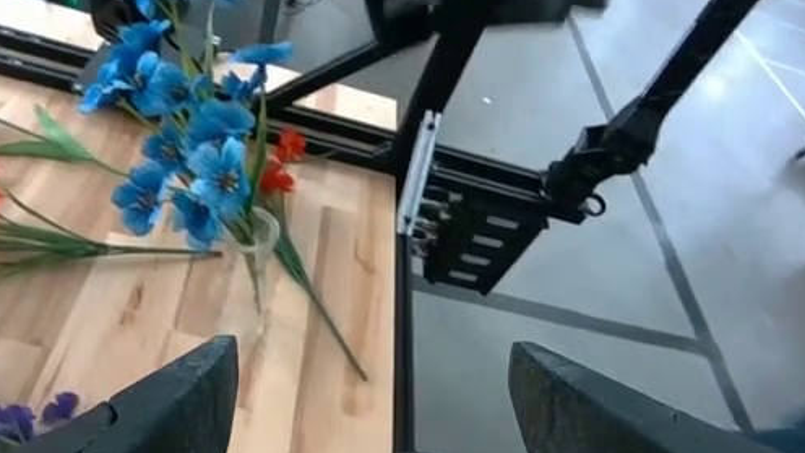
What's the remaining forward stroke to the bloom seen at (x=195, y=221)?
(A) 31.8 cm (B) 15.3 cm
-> B
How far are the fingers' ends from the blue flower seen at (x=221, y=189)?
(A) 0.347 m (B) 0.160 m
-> B
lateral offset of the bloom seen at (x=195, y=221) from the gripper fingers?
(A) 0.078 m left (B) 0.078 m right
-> A
